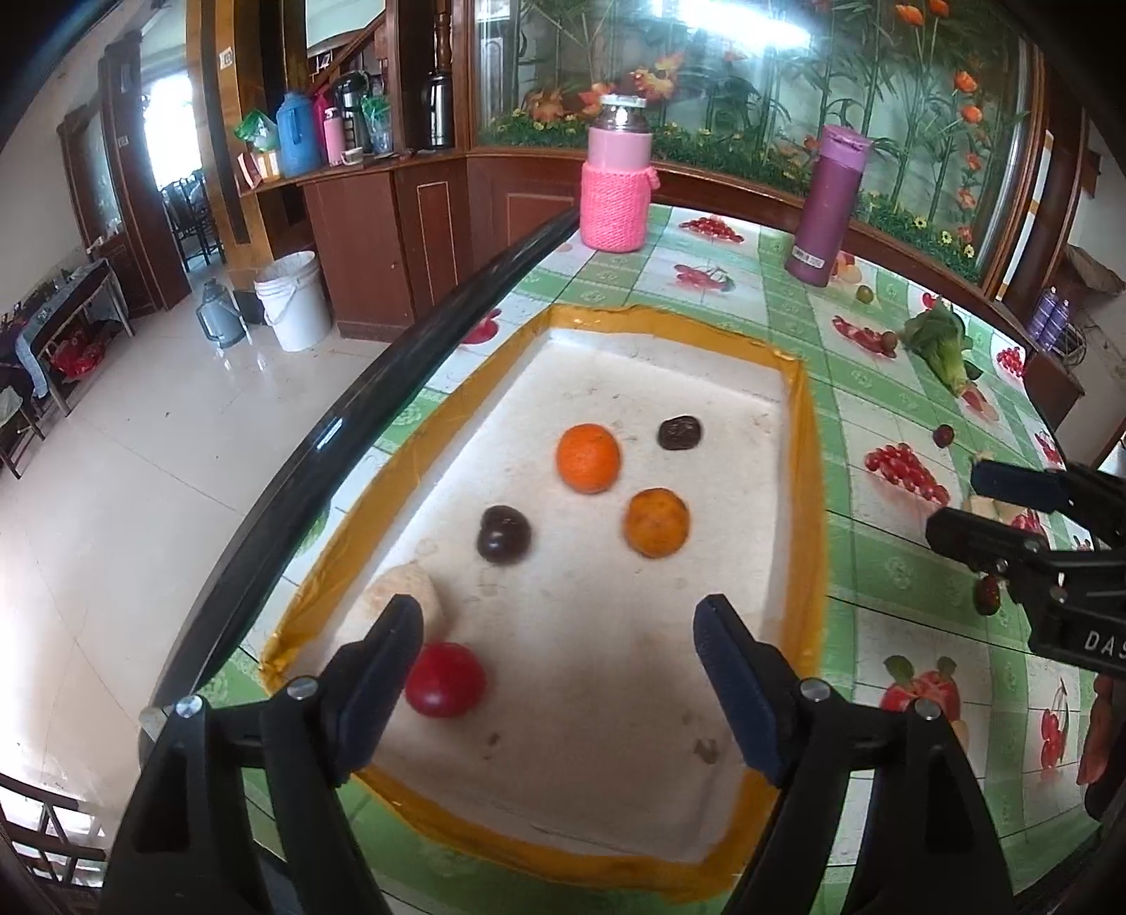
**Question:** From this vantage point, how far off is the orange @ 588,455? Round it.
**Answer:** 0.21 m.

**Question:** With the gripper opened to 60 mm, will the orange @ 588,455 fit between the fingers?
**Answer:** Yes.

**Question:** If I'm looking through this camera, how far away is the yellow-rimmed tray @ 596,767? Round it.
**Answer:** 0.14 m.

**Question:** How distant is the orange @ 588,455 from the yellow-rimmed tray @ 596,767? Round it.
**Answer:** 0.14 m.

